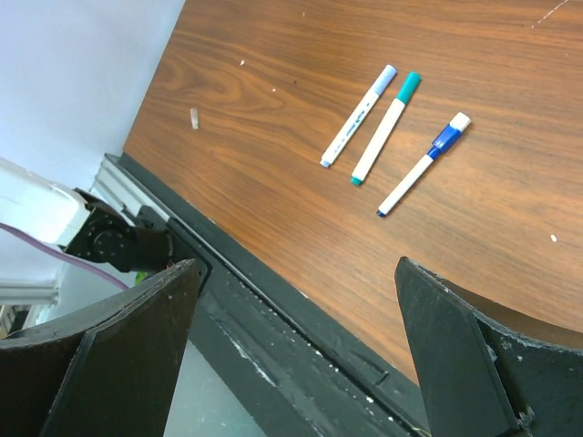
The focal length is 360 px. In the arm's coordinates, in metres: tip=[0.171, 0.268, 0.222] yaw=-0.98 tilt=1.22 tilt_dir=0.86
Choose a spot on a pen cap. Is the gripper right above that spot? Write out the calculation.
Pen cap: pixel (407, 88)
Going straight down, the gripper lands at: (433, 293)
Error right in the picture ≈ -0.003 m
Error up in the picture ≈ 0.197 m
Picture right, in the arm's axes = (cos(yaw), sin(yaw)) = (cos(-0.98), sin(-0.98)) = (0.557, -0.830)
Picture up, in the arm's axes = (-sin(yaw), cos(yaw)) = (0.830, 0.557)
Move = error right × picture right + error up × picture up = -0.003 × (0.557, -0.830) + 0.197 × (0.830, 0.557) = (0.162, 0.112) m
Target = tip + move = (0.171, 0.268) + (0.162, 0.112) = (0.333, 0.380) m
Distance to move = √(0.162² + 0.112²) = 0.197 m
Lined up (within 0.02 m)? 0.197 ≥ 0.02, so no
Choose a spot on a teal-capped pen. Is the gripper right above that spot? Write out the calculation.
Teal-capped pen: pixel (395, 109)
Going straight down, the gripper lands at: (433, 293)
Error right in the picture ≈ -0.016 m
Error up in the picture ≈ 0.178 m
Picture right, in the arm's axes = (cos(yaw), sin(yaw)) = (cos(-0.98), sin(-0.98)) = (0.557, -0.830)
Picture up, in the arm's axes = (-sin(yaw), cos(yaw)) = (0.830, 0.557)
Move = error right × picture right + error up × picture up = -0.016 × (0.557, -0.830) + 0.178 × (0.830, 0.557) = (0.139, 0.112) m
Target = tip + move = (0.171, 0.268) + (0.139, 0.112) = (0.310, 0.380) m
Distance to move = √(0.139² + 0.112²) = 0.179 m
Lined up (within 0.02 m)? 0.179 ≥ 0.02, so no
